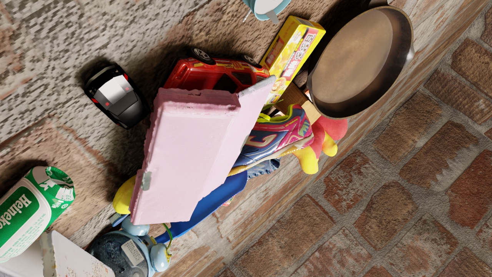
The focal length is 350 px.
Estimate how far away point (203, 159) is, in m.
0.431
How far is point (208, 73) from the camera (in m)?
0.428
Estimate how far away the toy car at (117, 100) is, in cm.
35.3
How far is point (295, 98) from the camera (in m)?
0.680
